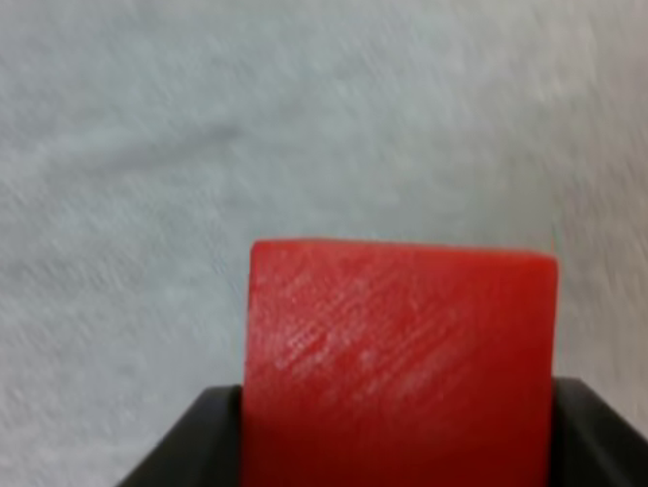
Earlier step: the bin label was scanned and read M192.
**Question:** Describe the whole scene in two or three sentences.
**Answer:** A red block with a scuffed, shiny face sits at the bottom center, between two dark gripper fingers. Behind it is a blurry, pale gray surface that turns slightly browner toward the right.

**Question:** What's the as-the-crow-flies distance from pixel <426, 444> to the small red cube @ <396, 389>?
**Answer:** 0.9 cm

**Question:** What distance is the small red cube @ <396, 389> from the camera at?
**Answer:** 11.4 cm

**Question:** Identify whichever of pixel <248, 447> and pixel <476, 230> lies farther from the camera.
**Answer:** Pixel <476, 230>

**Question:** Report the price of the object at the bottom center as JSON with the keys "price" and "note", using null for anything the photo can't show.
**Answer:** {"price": null, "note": "The price can't be told from the photo."}

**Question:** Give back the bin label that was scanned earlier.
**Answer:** Bin label M192

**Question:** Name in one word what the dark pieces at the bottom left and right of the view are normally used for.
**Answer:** Gripping

